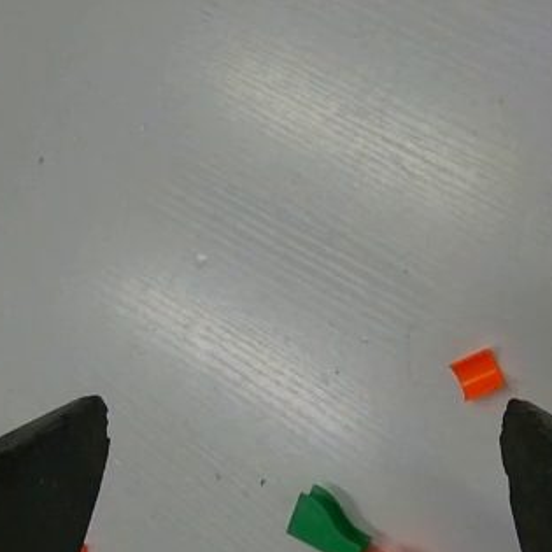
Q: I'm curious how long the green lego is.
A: It measures roughly 3.4 cm.
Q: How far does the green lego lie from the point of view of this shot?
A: The camera is 28.3 cm from the green lego.
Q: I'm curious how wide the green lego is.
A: I'd put it at 1.9 cm.
